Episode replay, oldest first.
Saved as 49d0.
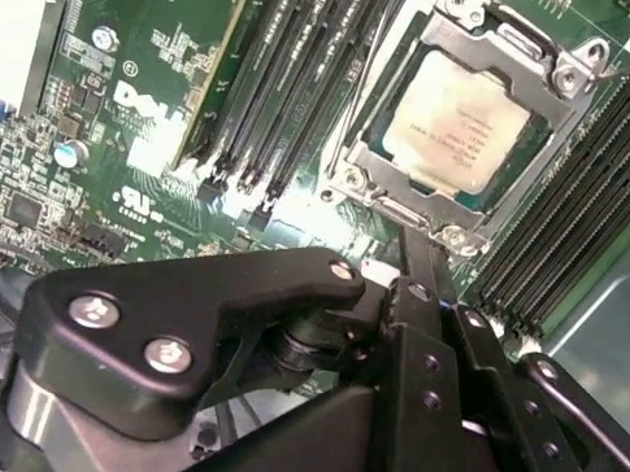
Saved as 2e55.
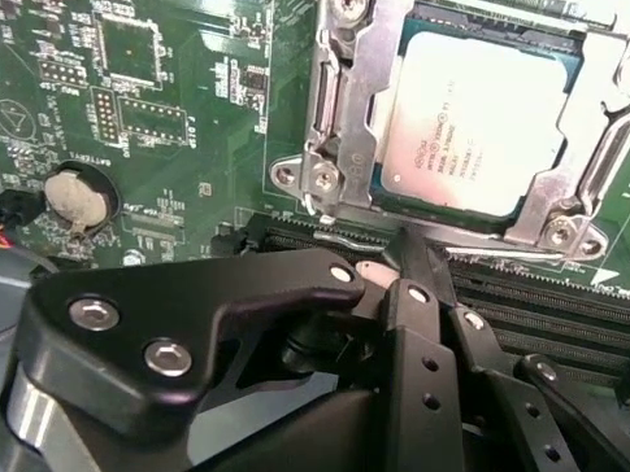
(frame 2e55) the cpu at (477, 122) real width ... 4 cm
